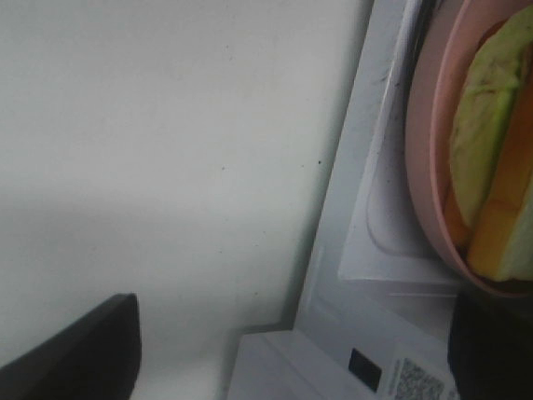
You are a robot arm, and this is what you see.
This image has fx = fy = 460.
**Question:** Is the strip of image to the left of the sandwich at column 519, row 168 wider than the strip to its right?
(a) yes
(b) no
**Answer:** (a) yes

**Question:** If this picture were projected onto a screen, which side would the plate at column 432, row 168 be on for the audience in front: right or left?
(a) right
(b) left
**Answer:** (a) right

